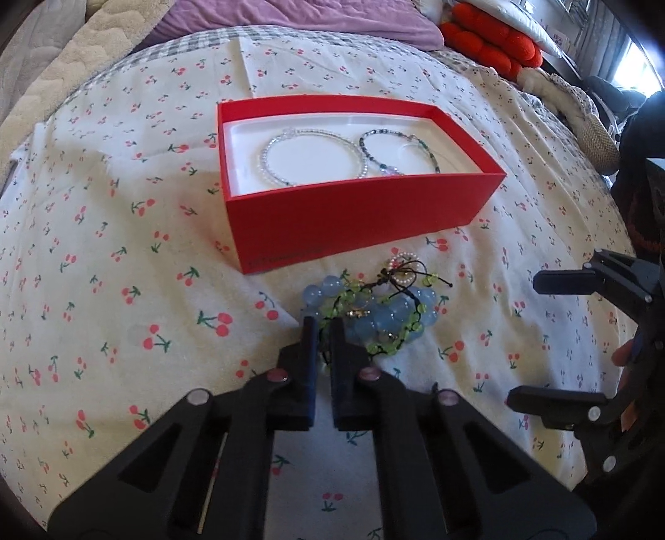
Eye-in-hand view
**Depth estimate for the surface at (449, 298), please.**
Its depth is about 147 mm.

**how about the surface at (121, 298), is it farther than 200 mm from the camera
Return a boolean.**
false

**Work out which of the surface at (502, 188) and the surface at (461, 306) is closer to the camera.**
The surface at (461, 306), by the look of it.

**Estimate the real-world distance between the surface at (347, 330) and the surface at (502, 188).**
The distance is about 240 mm.

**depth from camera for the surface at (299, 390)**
Approximately 74 mm.

